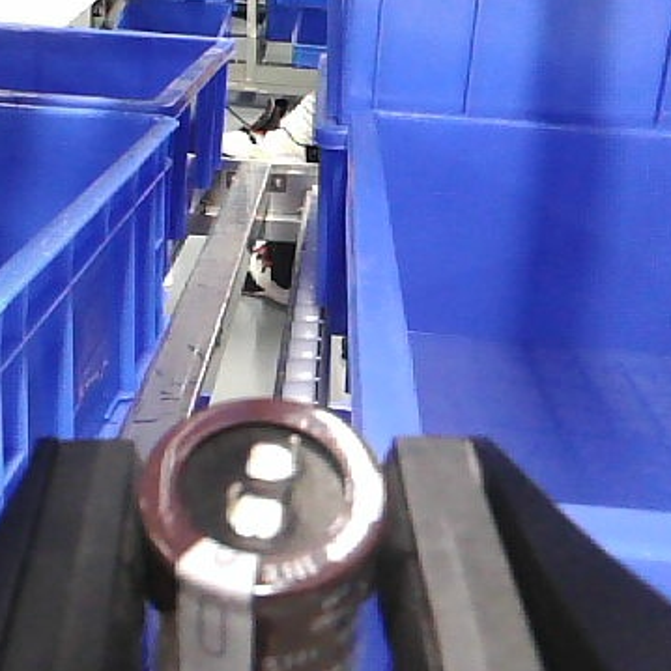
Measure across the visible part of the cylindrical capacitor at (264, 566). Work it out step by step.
Actual span ≈ 2.1 cm
Endpoints: (156, 566), (369, 566)
Apparent span = 369 - 156 = 213 px
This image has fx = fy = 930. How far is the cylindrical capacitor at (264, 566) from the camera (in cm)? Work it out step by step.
Distance from the camera = focal length · actual span / apparent span = 930 · 2.1 / 213 = 9.2 cm
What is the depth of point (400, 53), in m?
0.672
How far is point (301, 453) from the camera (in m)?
0.104
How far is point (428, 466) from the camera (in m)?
0.104
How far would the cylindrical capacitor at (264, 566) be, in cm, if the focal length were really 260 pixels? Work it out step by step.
Distance from the camera = focal length · actual span / apparent span = 260 · 2.1 / 213 = 2.6 cm
